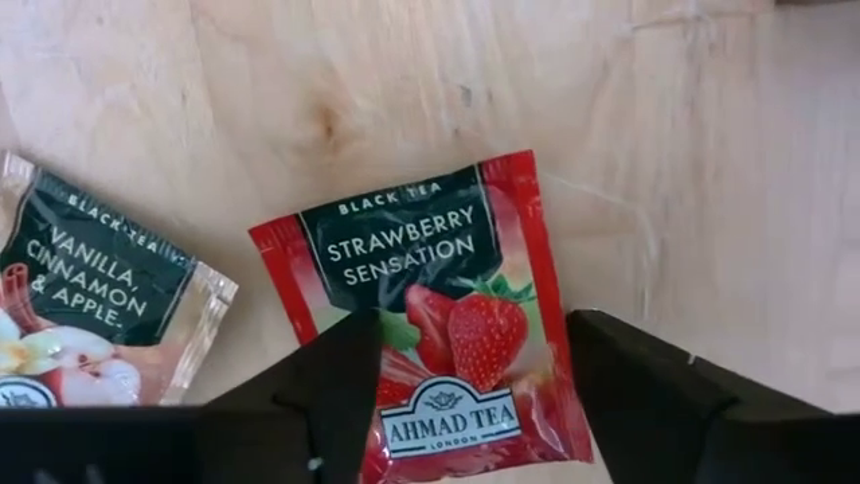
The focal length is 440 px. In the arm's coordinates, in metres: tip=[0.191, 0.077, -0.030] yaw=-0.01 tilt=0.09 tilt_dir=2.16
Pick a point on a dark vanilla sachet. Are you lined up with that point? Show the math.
Dark vanilla sachet: at (94, 303)
Spot straight below the gripper: (473, 317)
Offset right in the image ~ -0.081 m
Offset up in the image ~ 0.011 m
Image right, in the arm's axes = (cos(yaw), sin(yaw)) = (cos(-0.01), sin(-0.01)) = (1.000, -0.010)
Image up, in the arm's axes = (-sin(yaw), cos(yaw)) = (0.010, 1.000)
Move = offset right * image right + offset up * image up = -0.081 * (1.000, -0.010) + 0.011 * (0.010, 1.000) = (-0.081, 0.012) m
Target = tip + move = (0.191, 0.077) + (-0.081, 0.012) = (0.110, 0.089) m
Length of the move = sqrt((-0.081)**2 + 0.012**2) = 0.082 m
Lined up (within 0.02 m)? 0.082 >= 0.02, so no
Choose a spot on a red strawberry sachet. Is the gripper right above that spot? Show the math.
Red strawberry sachet: at (430, 296)
Spot straight below the gripper: (473, 317)
Offset right in the image ~ -0.010 m
Offset up in the image ~ 0.013 m
Image right, in the arm's axes = (cos(yaw), sin(yaw)) = (cos(-0.01), sin(-0.01)) = (1.000, -0.010)
Image up, in the arm's axes = (-sin(yaw), cos(yaw)) = (0.010, 1.000)
Move = offset right * image right + offset up * image up = -0.010 * (1.000, -0.010) + 0.013 * (0.010, 1.000) = (-0.010, 0.013) m
Target = tip + move = (0.191, 0.077) + (-0.010, 0.013) = (0.181, 0.090) m
Length of the move = sqrt((-0.010)**2 + 0.013**2) = 0.016 m
Lined up (within 0.02 m)? 0.016 < 0.02, so yes
